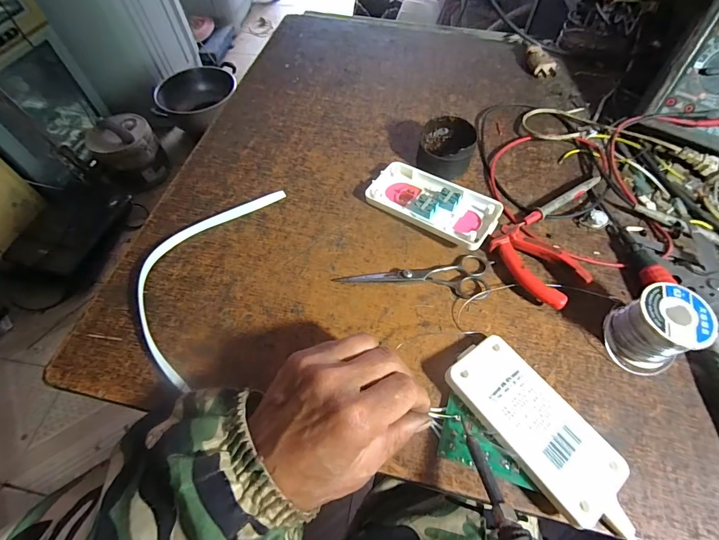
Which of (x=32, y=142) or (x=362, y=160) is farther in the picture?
(x=32, y=142)

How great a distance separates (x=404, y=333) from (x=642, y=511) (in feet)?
0.652

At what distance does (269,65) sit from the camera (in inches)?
19.80

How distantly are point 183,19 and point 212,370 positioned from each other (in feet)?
6.055

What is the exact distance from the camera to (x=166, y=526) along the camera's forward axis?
0.208 metres

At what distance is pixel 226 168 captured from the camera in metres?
0.407

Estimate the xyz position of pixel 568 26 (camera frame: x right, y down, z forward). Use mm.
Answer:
(299, -348, 527)

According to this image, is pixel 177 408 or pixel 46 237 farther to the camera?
pixel 46 237

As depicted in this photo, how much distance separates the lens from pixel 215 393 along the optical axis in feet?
0.857

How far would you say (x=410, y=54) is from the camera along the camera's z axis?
0.527 m

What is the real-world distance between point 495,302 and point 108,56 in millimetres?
1599

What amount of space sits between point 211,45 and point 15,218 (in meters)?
1.196

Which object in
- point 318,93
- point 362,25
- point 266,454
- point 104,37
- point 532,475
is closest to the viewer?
point 266,454

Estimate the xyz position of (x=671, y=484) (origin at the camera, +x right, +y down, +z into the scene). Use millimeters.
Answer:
(218, 150, 258)

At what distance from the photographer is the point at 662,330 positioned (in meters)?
0.265

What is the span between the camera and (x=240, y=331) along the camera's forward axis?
31.2 cm

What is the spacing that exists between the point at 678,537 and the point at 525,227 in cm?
25.5

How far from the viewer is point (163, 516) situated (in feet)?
0.690

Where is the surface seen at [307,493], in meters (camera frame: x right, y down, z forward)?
(-0.030, 0.129, 0.213)

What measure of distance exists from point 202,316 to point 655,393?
37.2 cm

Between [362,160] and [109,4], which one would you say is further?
[109,4]

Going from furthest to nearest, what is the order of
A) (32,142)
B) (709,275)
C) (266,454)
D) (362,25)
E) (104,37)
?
(104,37) → (32,142) → (362,25) → (709,275) → (266,454)

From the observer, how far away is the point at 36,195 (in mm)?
1183
